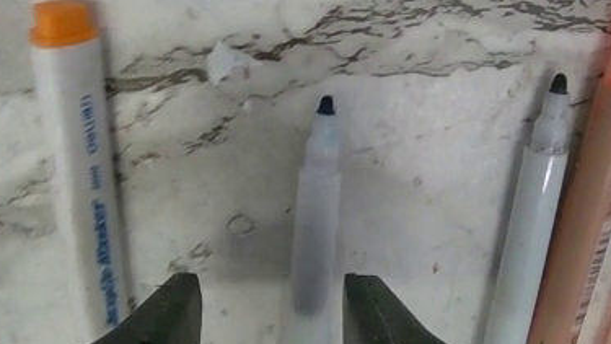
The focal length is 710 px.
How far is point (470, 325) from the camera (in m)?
0.175
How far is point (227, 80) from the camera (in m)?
0.146
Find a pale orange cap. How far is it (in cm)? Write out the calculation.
Location: (64, 17)
Endpoints: (33, 26), (93, 19)
Apparent size = sqrt((93 - 33)**2 + (26 - 19)**2) = 60 px
Actual size ~ 1.1 cm
Depth = focal length * actual size / apparent size = 710 * 1.1 / 60 = 13.0 cm
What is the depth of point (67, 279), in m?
0.165
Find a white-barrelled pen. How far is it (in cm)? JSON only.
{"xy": [548, 147], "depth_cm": 14.7}
